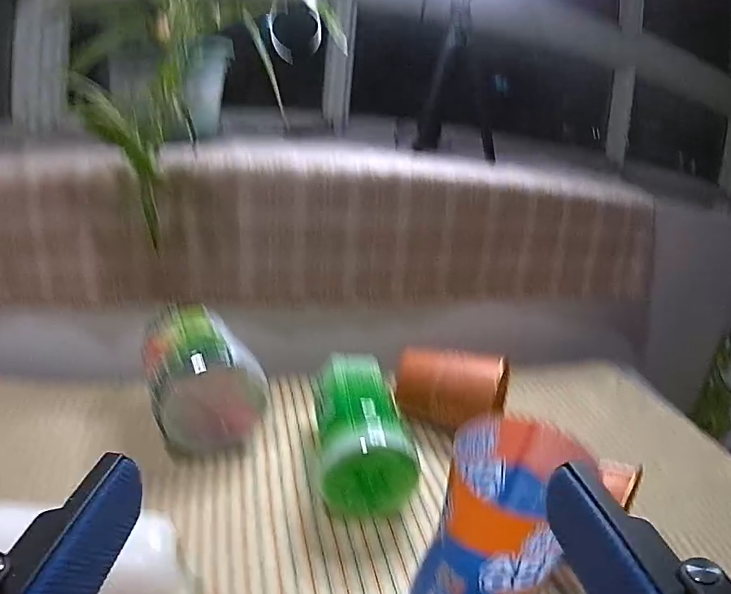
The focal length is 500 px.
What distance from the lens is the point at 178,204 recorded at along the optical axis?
40.4 cm

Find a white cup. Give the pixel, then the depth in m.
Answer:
(141,580), 0.171 m

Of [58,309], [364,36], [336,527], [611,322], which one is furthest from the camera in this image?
[364,36]

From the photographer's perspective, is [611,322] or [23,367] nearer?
[23,367]

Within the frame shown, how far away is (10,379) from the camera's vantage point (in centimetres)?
38.1

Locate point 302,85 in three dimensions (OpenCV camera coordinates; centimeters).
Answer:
(-14.7, -51.2, 112.7)

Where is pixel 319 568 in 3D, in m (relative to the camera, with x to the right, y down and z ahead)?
(-0.025, 0.158, 0.261)

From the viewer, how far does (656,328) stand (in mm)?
638

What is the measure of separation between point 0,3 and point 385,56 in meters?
0.91

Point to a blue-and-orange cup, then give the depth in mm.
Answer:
[491, 538], 173 mm

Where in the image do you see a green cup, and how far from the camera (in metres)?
(365,449), 0.284 metres

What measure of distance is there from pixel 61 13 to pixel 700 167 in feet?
6.76

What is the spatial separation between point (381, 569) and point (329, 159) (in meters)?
0.34

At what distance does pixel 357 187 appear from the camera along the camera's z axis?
0.44 meters

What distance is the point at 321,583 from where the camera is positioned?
0.25 m

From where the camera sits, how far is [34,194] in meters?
0.36

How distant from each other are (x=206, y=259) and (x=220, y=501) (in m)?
0.22

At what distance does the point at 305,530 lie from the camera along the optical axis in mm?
288

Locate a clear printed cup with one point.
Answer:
(204, 388)

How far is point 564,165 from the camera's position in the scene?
136.9 cm

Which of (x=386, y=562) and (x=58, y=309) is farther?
(x=58, y=309)
